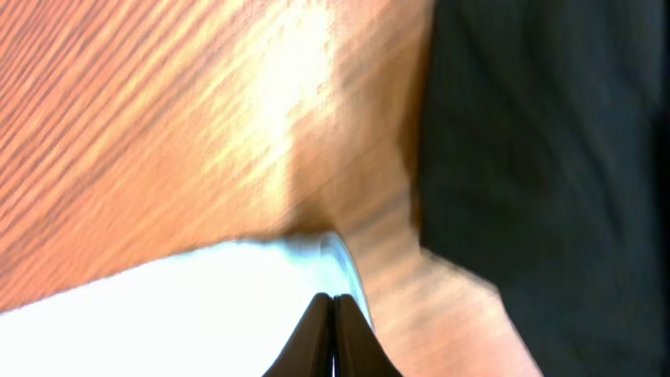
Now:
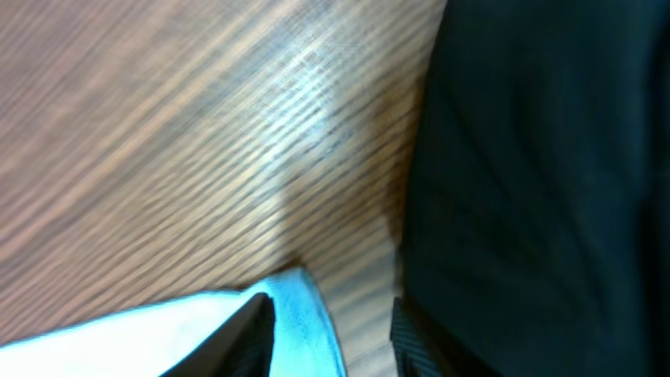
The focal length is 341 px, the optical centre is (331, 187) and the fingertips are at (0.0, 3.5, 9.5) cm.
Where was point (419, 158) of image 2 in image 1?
[433, 85]
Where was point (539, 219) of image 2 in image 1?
[551, 139]
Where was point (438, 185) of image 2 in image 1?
[450, 113]
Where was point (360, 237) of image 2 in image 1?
[373, 171]
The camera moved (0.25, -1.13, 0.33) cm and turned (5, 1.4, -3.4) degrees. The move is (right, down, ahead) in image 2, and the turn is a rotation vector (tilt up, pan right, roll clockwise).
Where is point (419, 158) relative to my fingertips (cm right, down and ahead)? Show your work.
Match in image 1: (433, 85)
Lens distortion: small
With the camera's turn undone = (433, 85) rotated by (-5, -1.4, 3.4) degrees = (427, 123)
Disparity in y = 123 - 158 = -35 px
Pixels from centre = 123 - 187 = -64 px
Depth = (focal length * move down - pixels from centre * move ahead) / disparity = (341 * (-1.13) - (-64) * 0.33) / (-35) = (-385.33 - (-21.12)) / (-35) = -364.21 / (-35) = 10.4 cm
Right of the camera = (x - centre x) * depth / focal length = (419 - 331) * 10.4 / 341 = 2.7 cm
Down from the camera = (y - centre y) * depth / focal length = (158 - 187) * 10.4 / 341 = -0.9 cm
Offset = (right, down, depth) - fingertips = (2.7, -0.9, 10.4) - (0.0, 3.5, 9.5) = (2.7, -4.4, 0.9) cm
Would closing now pinch that exact spot? no
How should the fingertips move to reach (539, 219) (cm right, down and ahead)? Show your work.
Match in image 1: (551, 139)
Lens distortion: small
With the camera's turn undone = (551, 139) rotated by (-5, -1.4, 3.4) degrees = (539, 182)
Disparity in y = 182 - 219 = -37 px
Pixels from centre = 182 - 187 = -5 px
Depth = (focal length * move down - pixels from centre * move ahead) / disparity = (341 * (-1.13) - (-5) * 0.33) / (-37) = (-385.33 - (-1.65)) / (-37) = -383.68 / (-37) = 10.4 cm
Right of the camera = (x - centre x) * depth / focal length = (539 - 331) * 10.4 / 341 = 6.3 cm
Down from the camera = (y - centre y) * depth / focal length = (219 - 187) * 10.4 / 341 = 1.0 cm
Offset = (right, down, depth) - fingertips = (6.3, 1.0, 10.4) - (0.0, 3.5, 9.5) = (6.3, -2.5, 0.9) cm
Would closing now pinch that exact spot? no
